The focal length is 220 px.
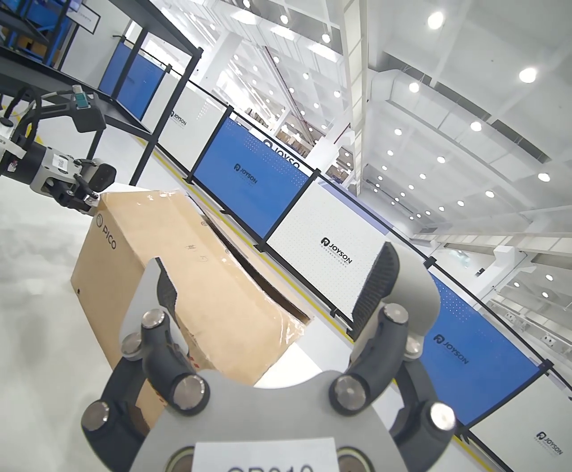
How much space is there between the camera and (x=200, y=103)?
9.253ft

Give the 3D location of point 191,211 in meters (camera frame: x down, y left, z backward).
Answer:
(-0.041, 0.140, -0.344)

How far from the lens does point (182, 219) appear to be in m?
0.320

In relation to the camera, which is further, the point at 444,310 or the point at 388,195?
the point at 388,195

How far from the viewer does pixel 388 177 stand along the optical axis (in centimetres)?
767.9

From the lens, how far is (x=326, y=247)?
8.015ft

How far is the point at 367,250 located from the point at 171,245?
7.436ft

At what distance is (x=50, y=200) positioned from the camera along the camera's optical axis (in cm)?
43.1

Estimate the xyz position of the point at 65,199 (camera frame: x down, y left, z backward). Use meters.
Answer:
(-0.055, 0.292, -0.281)

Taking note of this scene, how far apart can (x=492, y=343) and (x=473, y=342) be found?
158 millimetres

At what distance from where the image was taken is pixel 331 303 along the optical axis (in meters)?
2.438

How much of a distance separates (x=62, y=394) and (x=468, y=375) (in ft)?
9.492

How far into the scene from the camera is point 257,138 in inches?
104.71

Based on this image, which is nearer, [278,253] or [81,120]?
[81,120]

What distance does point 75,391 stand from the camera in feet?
0.778

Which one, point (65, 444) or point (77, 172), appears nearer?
point (65, 444)

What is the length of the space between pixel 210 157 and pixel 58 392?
3.060m
